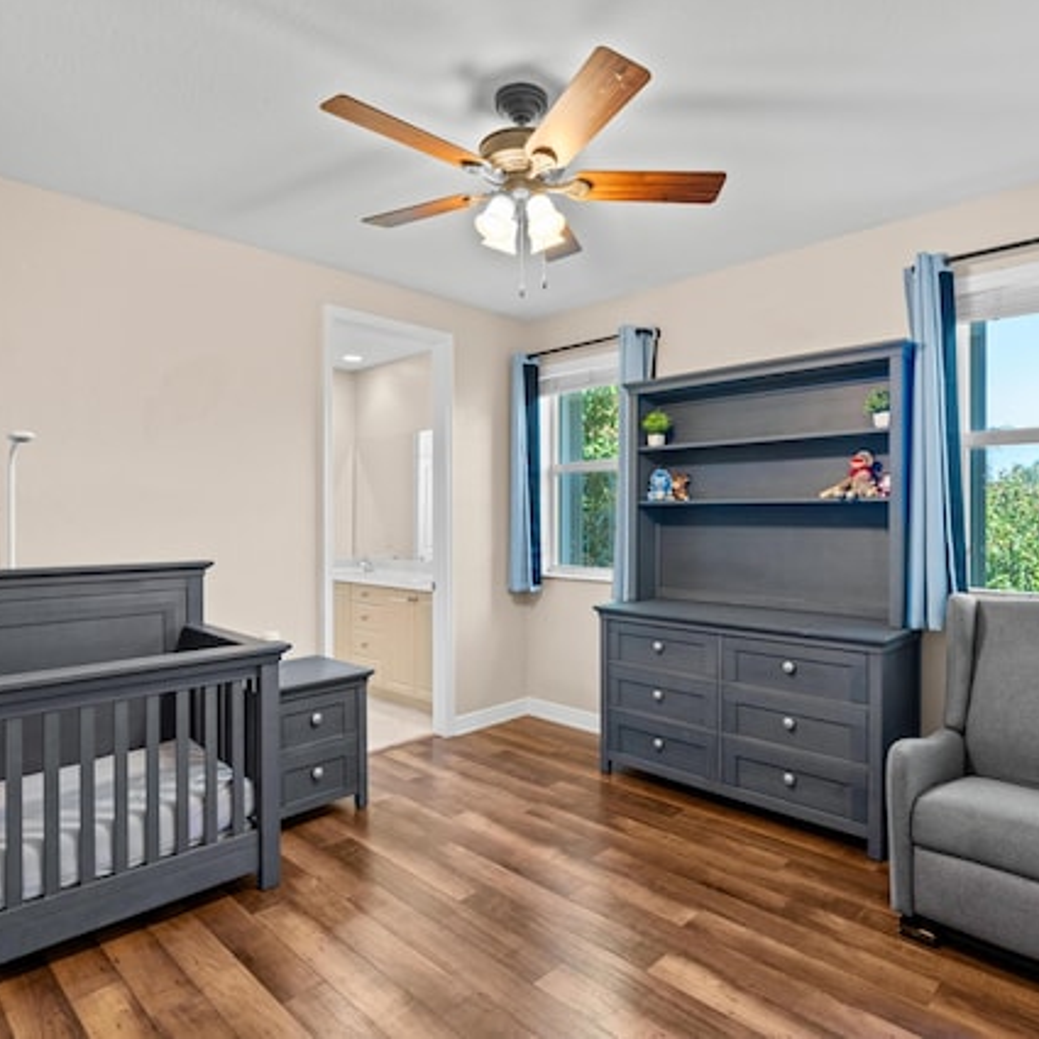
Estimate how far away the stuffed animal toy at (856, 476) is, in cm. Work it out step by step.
Edge pixels: (819, 493), (885, 492)
True span ≈ 28.7 cm
Span in pixels = √((885 - 819)² + (493 - 492)²) = 66 px
Focal length ≈ 750 px
Distance = focal length · true span / span in pixels = 750 · 28.7 / 66 = 326.1 cm
